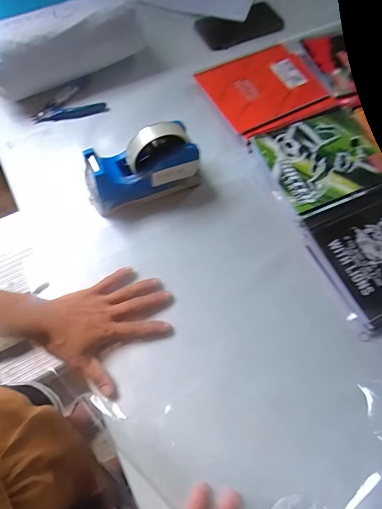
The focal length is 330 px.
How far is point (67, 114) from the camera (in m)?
0.549
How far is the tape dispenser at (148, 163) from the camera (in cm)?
45.6
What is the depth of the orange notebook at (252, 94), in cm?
58.2
